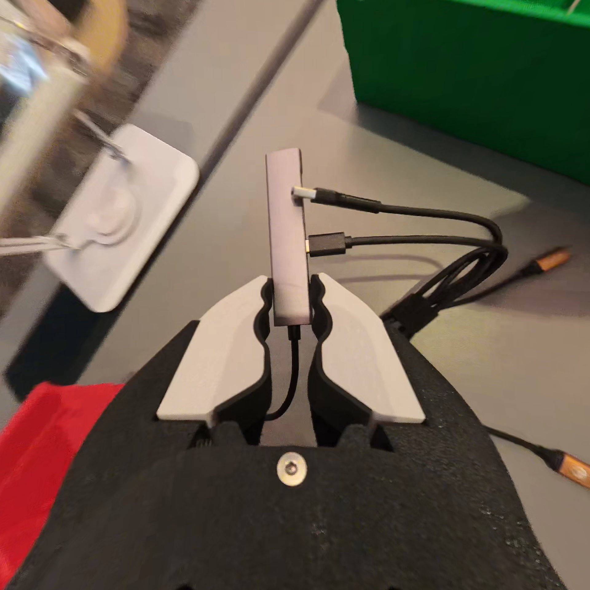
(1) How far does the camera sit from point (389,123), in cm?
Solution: About 24.5 centimeters.
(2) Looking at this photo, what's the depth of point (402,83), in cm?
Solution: About 20.5 centimeters.
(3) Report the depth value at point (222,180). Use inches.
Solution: About 11.4 inches.
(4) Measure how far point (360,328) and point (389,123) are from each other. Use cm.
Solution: About 24.7 centimeters.
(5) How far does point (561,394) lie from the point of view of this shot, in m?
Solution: About 0.179 meters.
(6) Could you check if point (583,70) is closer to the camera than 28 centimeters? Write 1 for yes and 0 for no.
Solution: 1
